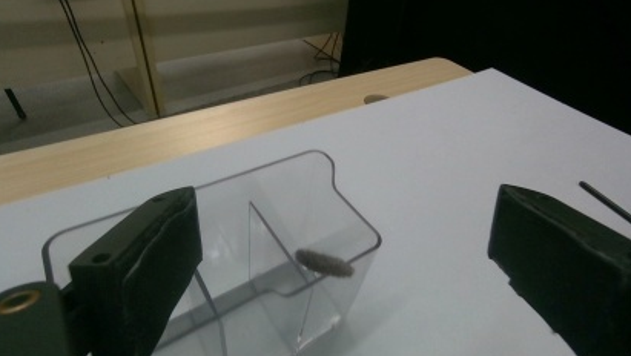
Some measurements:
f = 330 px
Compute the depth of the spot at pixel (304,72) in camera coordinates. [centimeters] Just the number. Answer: 192
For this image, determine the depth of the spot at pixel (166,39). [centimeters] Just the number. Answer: 126
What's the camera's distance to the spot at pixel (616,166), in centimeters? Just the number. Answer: 40
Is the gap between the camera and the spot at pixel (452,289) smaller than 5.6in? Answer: no
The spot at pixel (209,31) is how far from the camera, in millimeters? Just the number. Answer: 1355
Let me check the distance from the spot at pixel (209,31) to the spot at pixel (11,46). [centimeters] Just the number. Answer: 64
